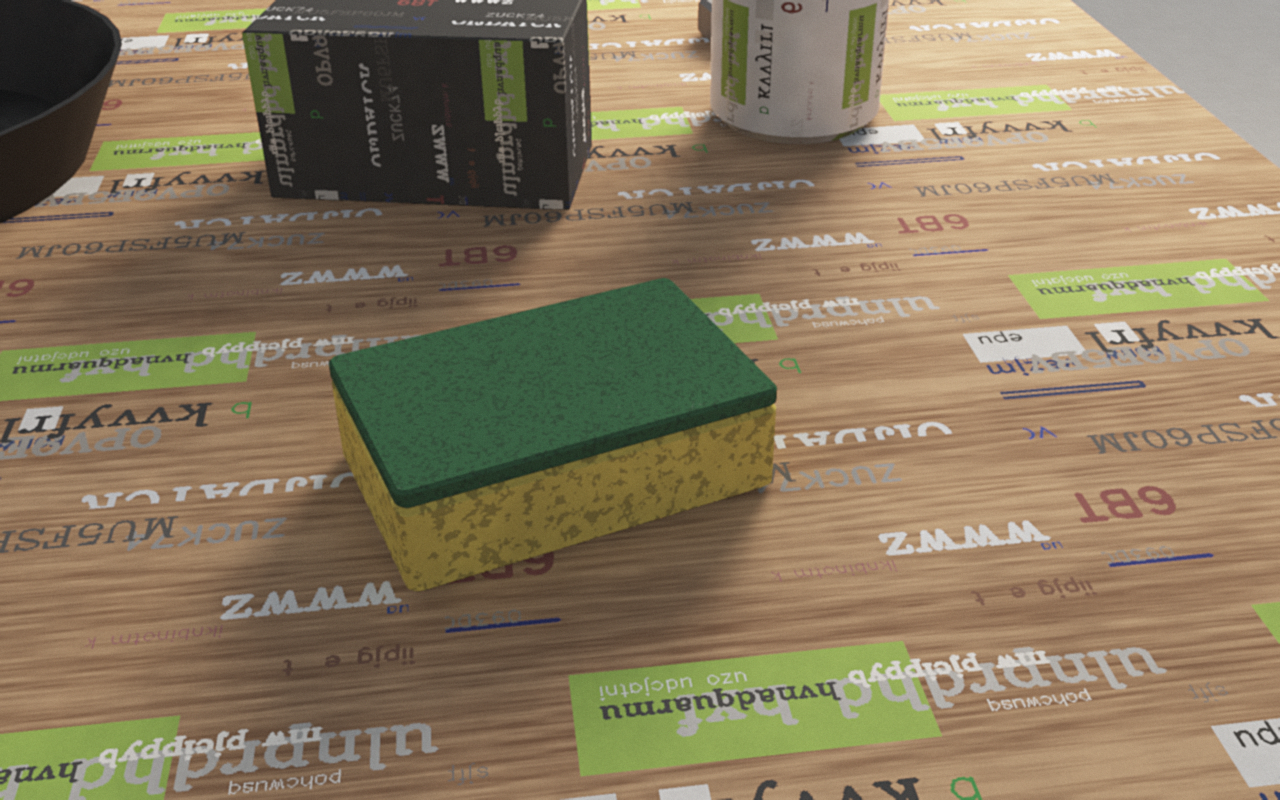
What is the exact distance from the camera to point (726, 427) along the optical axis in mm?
380

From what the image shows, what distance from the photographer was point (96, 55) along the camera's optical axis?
2.038 ft

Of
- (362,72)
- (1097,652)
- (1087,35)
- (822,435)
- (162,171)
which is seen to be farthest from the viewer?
(1087,35)

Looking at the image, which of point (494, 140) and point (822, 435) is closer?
point (822, 435)

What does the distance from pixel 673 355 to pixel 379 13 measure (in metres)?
0.23

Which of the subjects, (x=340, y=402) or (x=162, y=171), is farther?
(x=162, y=171)

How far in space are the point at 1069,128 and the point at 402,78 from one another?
0.30 meters

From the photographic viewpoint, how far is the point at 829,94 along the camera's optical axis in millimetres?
591

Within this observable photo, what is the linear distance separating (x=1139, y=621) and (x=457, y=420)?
18.9 cm

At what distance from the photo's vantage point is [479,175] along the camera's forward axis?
0.55 m

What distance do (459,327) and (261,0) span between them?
18.15 inches

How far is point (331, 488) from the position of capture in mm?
404

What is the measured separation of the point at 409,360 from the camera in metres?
0.40

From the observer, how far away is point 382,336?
1.559 ft

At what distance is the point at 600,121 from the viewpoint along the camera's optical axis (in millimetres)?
633

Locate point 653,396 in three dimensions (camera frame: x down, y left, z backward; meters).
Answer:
(-0.001, -0.004, -0.379)

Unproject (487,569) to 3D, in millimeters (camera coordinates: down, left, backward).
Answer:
(46, 42, -369)
